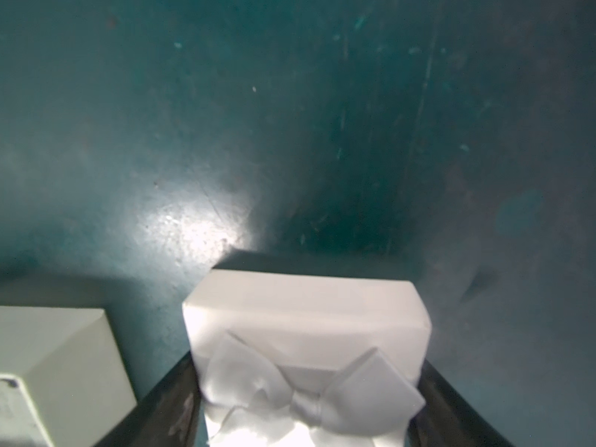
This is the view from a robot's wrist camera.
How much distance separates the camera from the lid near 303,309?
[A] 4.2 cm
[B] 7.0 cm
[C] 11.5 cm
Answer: [B]
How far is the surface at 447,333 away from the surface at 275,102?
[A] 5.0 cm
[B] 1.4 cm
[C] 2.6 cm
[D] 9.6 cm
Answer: [D]
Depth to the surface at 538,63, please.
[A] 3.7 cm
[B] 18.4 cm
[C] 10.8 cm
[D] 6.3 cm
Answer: [D]
